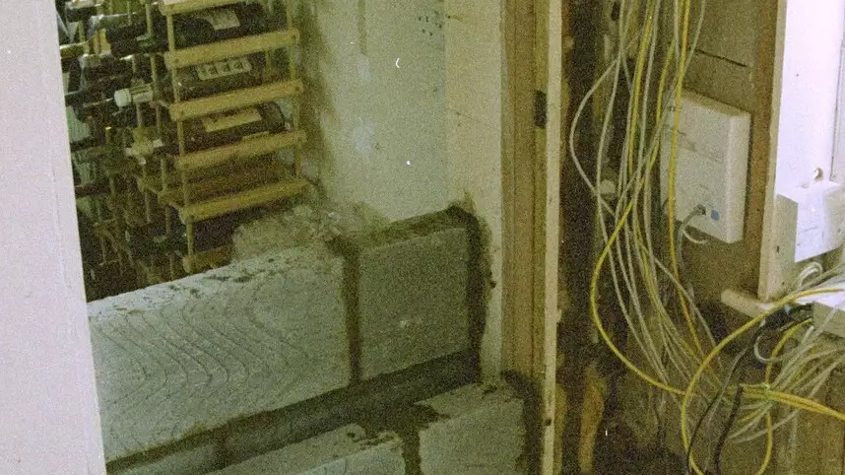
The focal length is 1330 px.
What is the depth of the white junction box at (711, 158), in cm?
211.1
